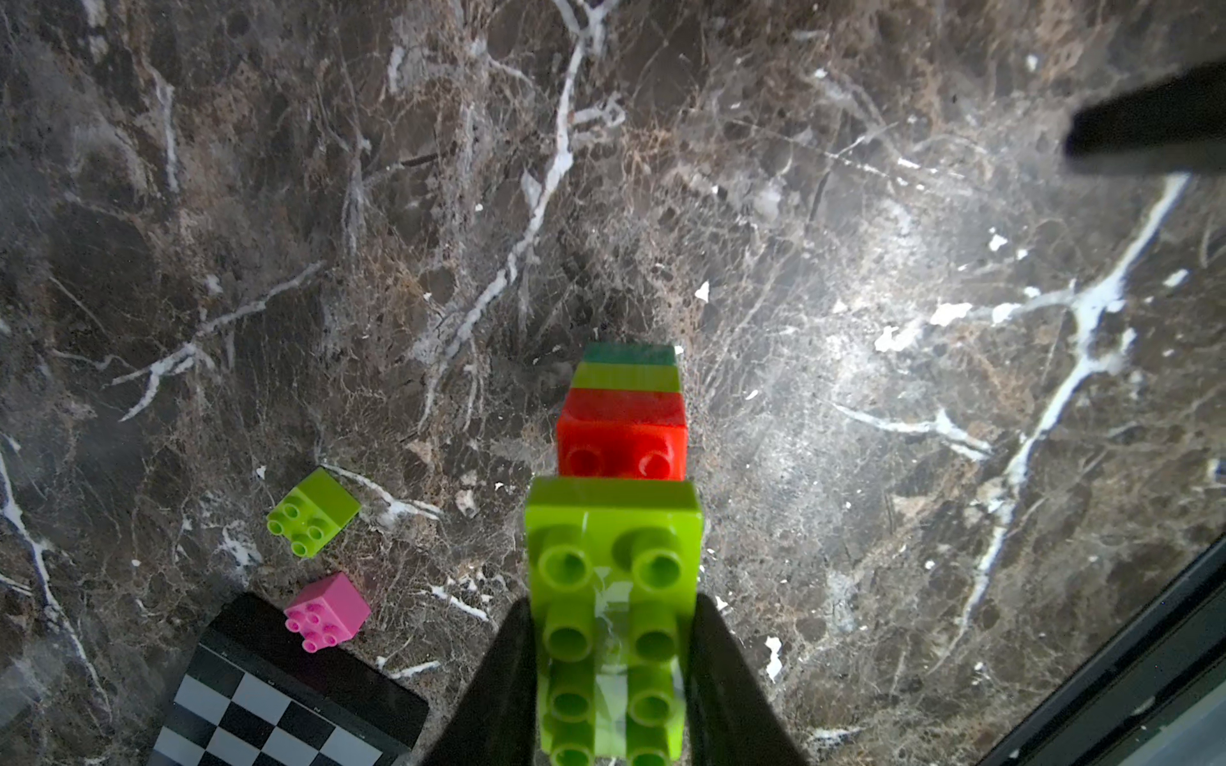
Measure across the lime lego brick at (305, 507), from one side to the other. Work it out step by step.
Physical span ≈ 3.2 cm
Edges: (289, 492), (335, 536)
Span in the image = sqrt((335 - 289)^2 + (536 - 492)^2) = 64 px
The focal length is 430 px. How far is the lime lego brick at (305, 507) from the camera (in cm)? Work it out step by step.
Depth = focal length * physical span / span in the image = 430 * 3.2 / 64 = 21.5 cm
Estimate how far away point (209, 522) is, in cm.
26.5
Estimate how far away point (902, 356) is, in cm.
18.5
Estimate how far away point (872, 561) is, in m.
0.219
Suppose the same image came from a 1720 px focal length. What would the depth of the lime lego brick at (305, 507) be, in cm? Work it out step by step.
Depth = focal length * physical span / span in the image = 1720 * 3.2 / 64 = 86.0 cm
